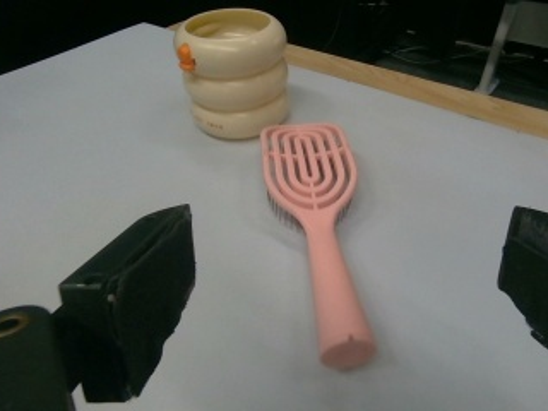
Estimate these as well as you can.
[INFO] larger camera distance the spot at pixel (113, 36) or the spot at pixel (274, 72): The spot at pixel (113, 36).
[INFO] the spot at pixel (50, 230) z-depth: 31.2 centimeters.
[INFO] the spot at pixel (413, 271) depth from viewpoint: 25.2 centimeters.
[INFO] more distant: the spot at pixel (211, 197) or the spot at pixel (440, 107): The spot at pixel (440, 107).
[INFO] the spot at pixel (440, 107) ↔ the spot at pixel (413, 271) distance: 26.9 centimeters.
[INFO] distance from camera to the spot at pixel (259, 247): 28.0 centimeters.
